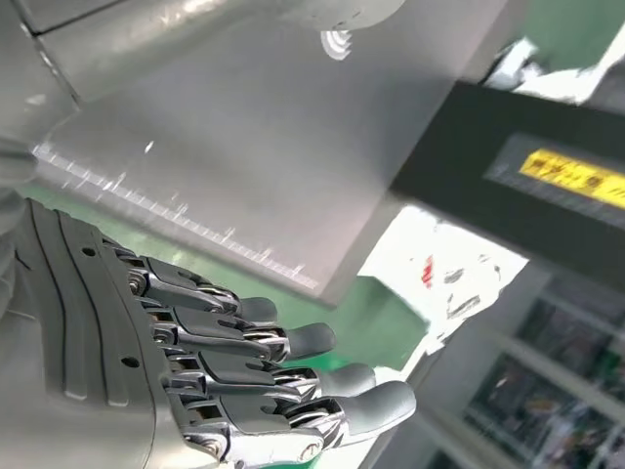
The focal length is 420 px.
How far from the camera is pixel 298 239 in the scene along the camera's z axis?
1.416 ft

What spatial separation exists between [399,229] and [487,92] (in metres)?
0.187

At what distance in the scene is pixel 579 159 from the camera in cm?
38.6

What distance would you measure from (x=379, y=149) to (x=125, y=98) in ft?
0.877

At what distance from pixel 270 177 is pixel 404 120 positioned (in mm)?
180

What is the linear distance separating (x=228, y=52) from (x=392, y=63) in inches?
7.21

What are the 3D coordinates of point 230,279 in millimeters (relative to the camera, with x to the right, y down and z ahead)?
(-85, 47, 437)

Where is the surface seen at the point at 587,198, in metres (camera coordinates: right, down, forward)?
(0.245, -0.032, 0.372)

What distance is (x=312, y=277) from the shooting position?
1.543 feet

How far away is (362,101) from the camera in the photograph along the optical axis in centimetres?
41.1

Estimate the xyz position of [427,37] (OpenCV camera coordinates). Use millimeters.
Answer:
(119, -203, 434)

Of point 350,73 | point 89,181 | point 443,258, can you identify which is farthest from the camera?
point 443,258

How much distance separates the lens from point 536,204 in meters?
0.396

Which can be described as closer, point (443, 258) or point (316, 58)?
point (316, 58)

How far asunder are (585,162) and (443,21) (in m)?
0.202

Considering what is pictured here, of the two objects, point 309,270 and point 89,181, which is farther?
point 309,270

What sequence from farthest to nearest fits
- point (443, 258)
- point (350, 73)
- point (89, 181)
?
point (443, 258) → point (350, 73) → point (89, 181)

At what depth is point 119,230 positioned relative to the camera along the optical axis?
0.334m

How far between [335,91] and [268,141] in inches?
3.22

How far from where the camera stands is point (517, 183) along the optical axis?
41.2 centimetres

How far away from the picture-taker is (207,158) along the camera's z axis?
0.328 metres

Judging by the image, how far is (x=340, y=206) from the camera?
0.453m
